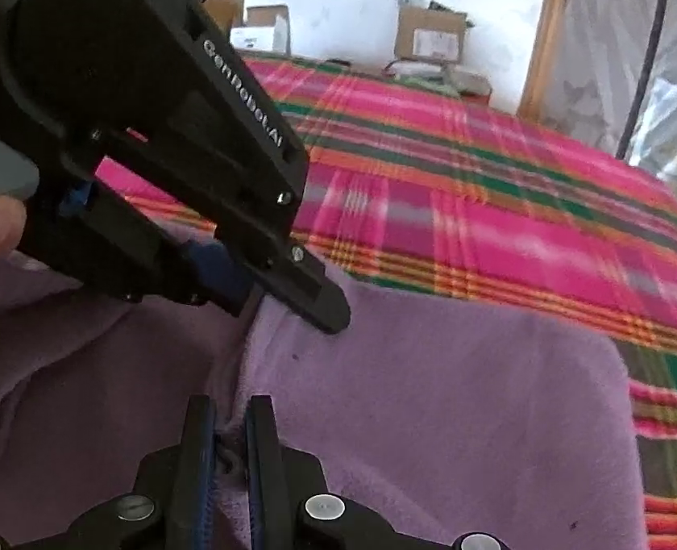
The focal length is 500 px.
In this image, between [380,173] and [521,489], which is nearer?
[521,489]

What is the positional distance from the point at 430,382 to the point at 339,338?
0.038 meters

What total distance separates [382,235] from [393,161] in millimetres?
129

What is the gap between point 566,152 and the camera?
58.1cm

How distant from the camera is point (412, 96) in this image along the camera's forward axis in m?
0.627

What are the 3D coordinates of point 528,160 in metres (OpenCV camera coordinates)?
(0.215, -0.123, 0.513)

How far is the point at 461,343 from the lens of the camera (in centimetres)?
19.2

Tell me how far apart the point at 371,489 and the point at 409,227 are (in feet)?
0.747

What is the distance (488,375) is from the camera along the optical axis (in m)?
0.183

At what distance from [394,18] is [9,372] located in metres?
1.565

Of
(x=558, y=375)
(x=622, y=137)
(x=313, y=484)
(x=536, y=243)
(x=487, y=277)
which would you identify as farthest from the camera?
(x=622, y=137)

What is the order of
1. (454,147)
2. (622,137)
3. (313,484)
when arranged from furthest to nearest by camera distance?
(622,137) > (454,147) > (313,484)

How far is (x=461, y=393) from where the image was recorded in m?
0.176

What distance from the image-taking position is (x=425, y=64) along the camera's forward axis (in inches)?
52.39

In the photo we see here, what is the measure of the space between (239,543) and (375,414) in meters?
0.063

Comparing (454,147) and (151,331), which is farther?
(454,147)

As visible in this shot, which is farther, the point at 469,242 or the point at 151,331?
the point at 469,242

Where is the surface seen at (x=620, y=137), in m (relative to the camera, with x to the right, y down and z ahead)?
(1.146, -0.527, 1.685)

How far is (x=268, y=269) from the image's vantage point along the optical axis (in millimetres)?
157

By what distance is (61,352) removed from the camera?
0.538 feet

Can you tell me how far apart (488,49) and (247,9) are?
0.834 m

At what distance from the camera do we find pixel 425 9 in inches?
51.45

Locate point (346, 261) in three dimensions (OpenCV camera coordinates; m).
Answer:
(0.005, -0.008, 0.292)
